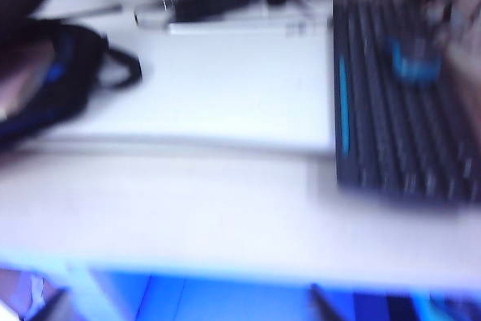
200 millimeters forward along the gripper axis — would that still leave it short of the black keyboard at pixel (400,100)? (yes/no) yes
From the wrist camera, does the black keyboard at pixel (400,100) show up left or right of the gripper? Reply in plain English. Measured against the claw, the black keyboard at pixel (400,100) lies right.
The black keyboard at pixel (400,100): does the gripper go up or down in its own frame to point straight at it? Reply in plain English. For pointing at the black keyboard at pixel (400,100), the required vertical shift in the gripper frame is down.
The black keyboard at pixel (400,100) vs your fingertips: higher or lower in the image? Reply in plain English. The black keyboard at pixel (400,100) is higher in the image.
